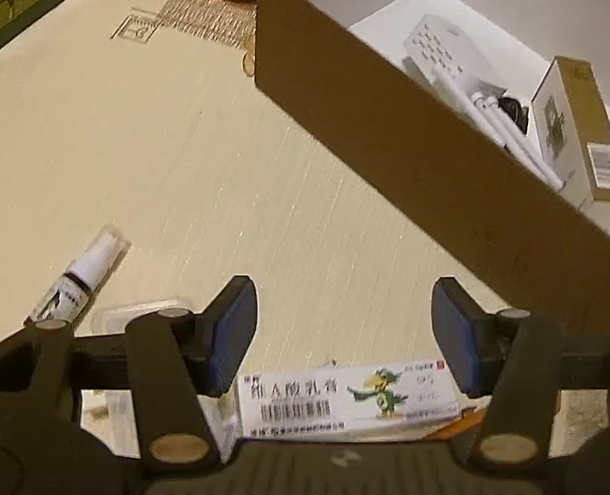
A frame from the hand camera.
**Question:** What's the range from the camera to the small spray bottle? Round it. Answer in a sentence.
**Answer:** It's 13 in away.

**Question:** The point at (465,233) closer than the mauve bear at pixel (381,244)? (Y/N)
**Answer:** I can't answer that: there isn't a mauve bear in the photo.

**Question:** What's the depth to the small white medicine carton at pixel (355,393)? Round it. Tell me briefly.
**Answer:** Maybe 12 in.

